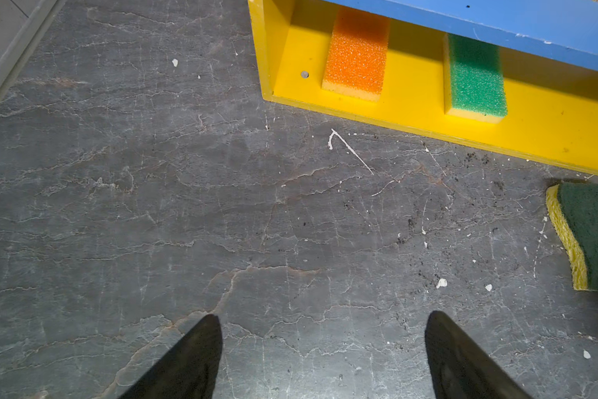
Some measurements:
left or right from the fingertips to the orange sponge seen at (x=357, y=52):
right
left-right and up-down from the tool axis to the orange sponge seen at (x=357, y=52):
right by 1.7 in, then up by 3.1 in
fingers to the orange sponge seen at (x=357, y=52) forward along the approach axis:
11.0 in
